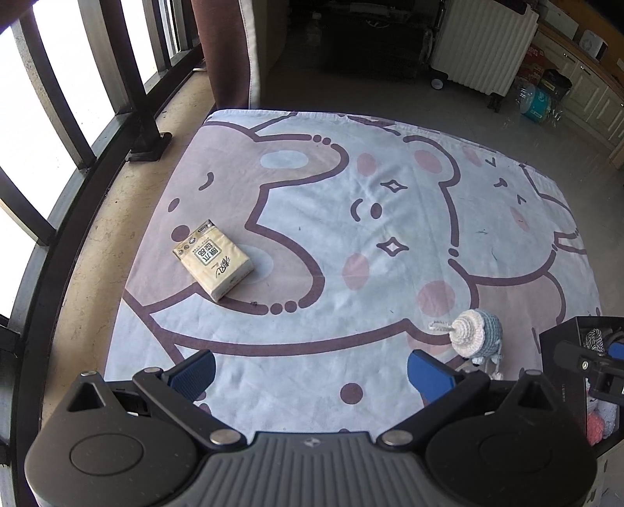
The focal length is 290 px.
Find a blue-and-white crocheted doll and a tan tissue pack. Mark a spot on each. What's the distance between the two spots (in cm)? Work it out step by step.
Blue-and-white crocheted doll: at (478, 331), depth: about 23.7 cm
Tan tissue pack: at (213, 260), depth: about 27.8 cm
Offset in the image plane: about 26.2 cm
Depth offset = 27.8 - 23.7 = 4.1 cm
Total distance = sqrt(offset in the image plane^2 + depth offset^2) = sqrt(26.2^2 + 4.1^2) = 26.5 cm
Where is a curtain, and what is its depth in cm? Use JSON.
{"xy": [226, 50], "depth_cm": 35.5}
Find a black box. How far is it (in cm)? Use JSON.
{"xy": [561, 335], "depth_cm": 24.8}
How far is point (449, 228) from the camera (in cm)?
34.4
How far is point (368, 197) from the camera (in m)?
0.354
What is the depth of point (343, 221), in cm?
33.5
